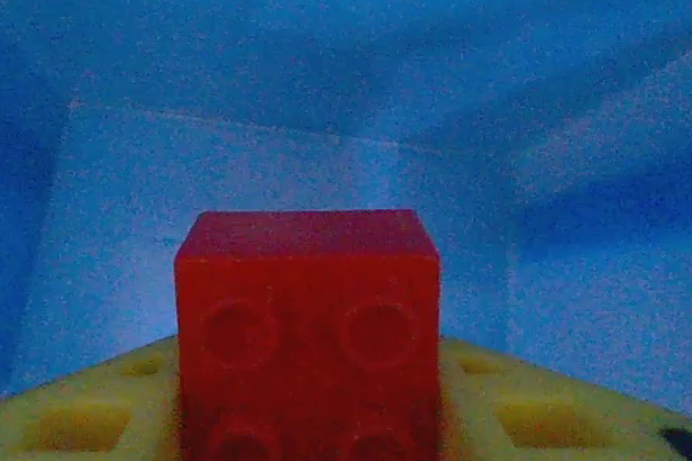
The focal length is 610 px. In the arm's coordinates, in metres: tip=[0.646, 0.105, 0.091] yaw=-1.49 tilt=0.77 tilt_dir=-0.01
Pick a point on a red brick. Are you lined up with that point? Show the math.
Red brick: pixel (310, 361)
Going straight down, the gripper lands at: (309, 367)
Offset right in the image ≈ -0.002 m
Offset up in the image ≈ 0.001 m
Image right, in the arm's axes = (cos(yaw), sin(yaw)) = (cos(-1.49), sin(-1.49)) = (0.081, -0.997)
Image up, in the arm's axes = (-sin(yaw), cos(yaw)) = (0.997, 0.081)
Move = offset right · image right + offset up · image up = -0.002 · (0.081, -0.997) + 0.001 · (0.997, 0.081) = (0.001, 0.002) m
Goal = tip + move = (0.646, 0.105) + (0.001, 0.002) = (0.647, 0.107) m
Length of the move = √(0.001² + 0.002²) = 0.002 m
Lined up (within 0.02 m)? 0.002 < 0.02, so yes
